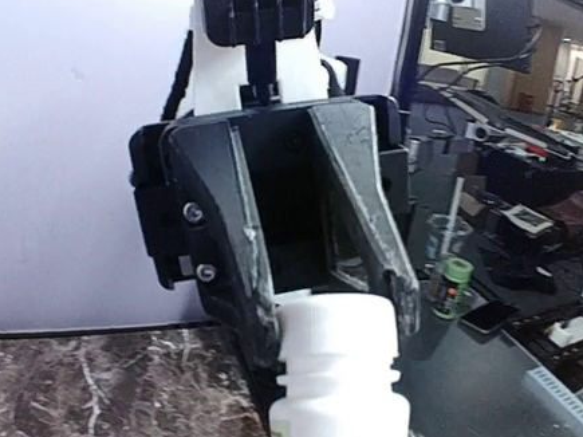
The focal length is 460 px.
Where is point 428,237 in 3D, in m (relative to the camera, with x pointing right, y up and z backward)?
(0.289, -0.042, -0.944)

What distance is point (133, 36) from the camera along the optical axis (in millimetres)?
581

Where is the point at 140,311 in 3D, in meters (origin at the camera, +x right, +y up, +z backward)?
(-0.264, -0.161, -0.763)

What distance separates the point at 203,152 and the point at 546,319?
89.6 cm

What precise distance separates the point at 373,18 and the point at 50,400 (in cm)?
74.2

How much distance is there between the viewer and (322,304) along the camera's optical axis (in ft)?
0.291

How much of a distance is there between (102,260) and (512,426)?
0.683m

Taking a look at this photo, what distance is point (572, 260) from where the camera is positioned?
2897 mm

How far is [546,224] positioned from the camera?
9.589 feet

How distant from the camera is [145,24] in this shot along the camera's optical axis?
579 millimetres

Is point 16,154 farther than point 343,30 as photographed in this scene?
No

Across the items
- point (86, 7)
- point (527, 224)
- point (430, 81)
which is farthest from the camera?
point (527, 224)

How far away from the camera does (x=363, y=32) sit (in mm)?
689

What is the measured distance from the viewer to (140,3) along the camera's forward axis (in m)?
0.564

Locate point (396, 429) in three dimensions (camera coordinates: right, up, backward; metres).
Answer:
(0.019, -0.040, -0.079)

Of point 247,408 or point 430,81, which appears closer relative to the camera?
point 247,408

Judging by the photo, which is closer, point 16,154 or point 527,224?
point 16,154

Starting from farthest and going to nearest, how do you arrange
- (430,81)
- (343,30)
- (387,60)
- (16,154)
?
(430,81), (387,60), (343,30), (16,154)

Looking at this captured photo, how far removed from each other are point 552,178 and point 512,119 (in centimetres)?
310.8

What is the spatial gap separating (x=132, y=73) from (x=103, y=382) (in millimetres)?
434

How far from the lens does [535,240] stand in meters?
2.823

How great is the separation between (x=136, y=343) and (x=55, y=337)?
0.442 ft

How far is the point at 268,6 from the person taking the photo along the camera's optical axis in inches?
5.33
